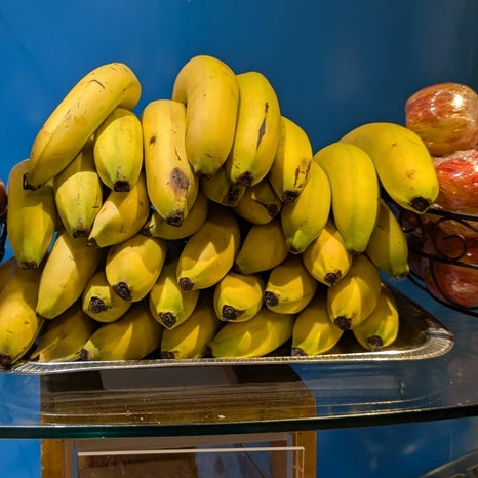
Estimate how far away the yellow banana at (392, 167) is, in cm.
71.0
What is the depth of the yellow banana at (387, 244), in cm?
71.1
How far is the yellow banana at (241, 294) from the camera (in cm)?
66.7
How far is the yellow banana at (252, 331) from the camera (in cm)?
68.5
